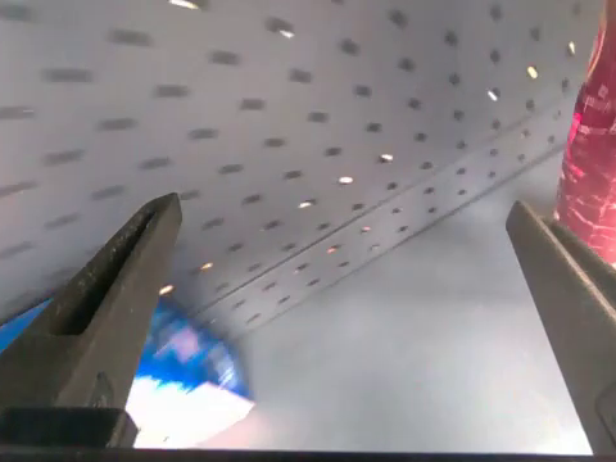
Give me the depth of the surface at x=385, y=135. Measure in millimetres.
242 mm
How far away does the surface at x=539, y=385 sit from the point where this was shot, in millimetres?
237 mm
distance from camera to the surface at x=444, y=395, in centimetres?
25.1 cm
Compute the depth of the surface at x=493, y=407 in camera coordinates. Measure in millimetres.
239 mm
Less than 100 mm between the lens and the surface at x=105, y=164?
no
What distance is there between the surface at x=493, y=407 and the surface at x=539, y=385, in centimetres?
2.9 cm
